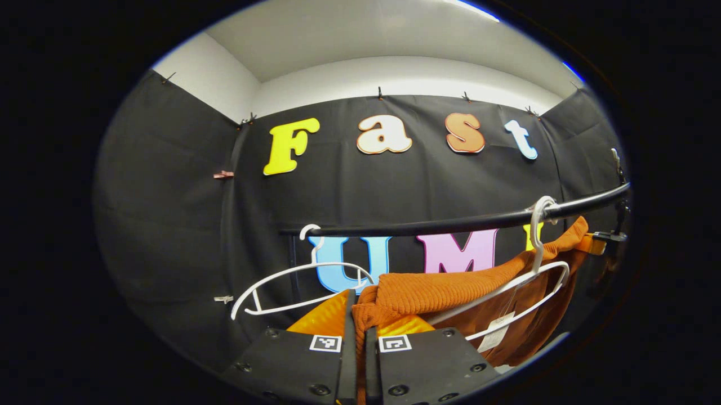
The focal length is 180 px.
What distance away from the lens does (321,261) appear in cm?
64.3

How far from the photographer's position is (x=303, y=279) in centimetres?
63.8

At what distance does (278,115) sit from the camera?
34.04 inches

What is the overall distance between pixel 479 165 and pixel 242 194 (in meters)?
1.137

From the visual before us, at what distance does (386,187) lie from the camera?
68.4 cm

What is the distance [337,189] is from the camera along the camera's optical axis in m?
0.707

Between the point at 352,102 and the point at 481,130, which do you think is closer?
the point at 481,130

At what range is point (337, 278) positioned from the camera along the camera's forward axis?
0.620 metres

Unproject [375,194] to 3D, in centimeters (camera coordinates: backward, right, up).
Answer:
(-68.4, 5.8, 5.2)

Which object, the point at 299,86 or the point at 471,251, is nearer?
the point at 471,251

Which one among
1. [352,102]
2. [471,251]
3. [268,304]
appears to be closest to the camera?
[471,251]

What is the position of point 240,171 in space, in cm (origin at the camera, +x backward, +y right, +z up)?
(-81.0, -65.2, 21.7)

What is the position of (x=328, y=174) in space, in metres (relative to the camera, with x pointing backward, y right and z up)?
(-0.728, -0.134, 0.149)

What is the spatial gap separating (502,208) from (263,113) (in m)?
1.627

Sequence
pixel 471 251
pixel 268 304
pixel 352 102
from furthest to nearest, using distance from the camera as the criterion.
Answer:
1. pixel 352 102
2. pixel 268 304
3. pixel 471 251

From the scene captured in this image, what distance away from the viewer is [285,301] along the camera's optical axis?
0.652 m

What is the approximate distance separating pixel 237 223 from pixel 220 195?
0.213m

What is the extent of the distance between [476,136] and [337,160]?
0.672m

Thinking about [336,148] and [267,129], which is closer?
[336,148]

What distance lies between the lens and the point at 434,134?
70.4 cm

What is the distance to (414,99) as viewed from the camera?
75.9cm

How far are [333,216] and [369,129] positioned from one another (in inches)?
18.44

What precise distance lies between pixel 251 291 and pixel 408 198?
59.9 cm
